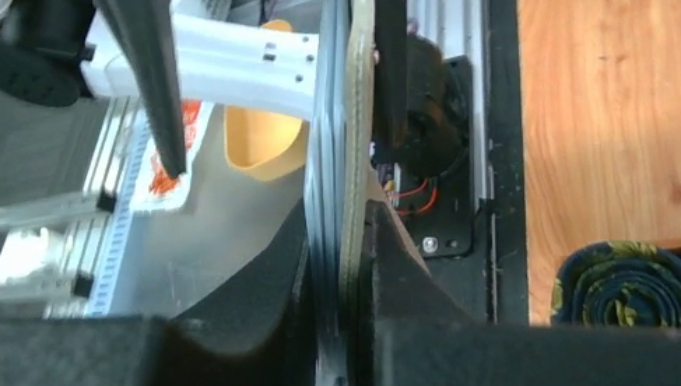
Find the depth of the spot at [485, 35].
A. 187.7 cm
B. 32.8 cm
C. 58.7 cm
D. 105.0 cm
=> C. 58.7 cm
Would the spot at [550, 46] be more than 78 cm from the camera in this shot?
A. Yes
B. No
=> B. No
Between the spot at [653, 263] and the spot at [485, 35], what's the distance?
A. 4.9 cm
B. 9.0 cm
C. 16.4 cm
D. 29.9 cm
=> D. 29.9 cm
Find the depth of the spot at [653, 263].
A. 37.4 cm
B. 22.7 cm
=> A. 37.4 cm
